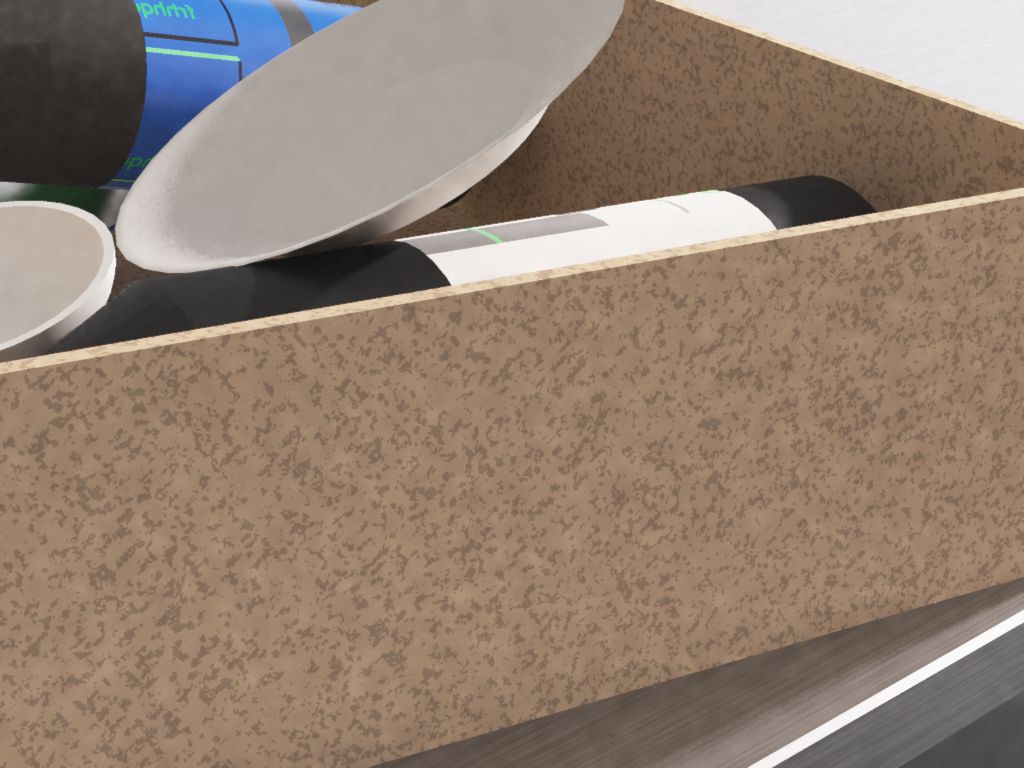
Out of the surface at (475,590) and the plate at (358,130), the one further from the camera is the plate at (358,130).
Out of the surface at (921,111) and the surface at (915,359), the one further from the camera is the surface at (921,111).
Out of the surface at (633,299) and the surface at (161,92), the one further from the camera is the surface at (161,92).
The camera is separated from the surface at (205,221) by 701 mm.
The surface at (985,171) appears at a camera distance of 698 mm.
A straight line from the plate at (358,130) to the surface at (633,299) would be 194 mm long.
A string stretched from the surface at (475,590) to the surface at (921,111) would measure 250 mm.
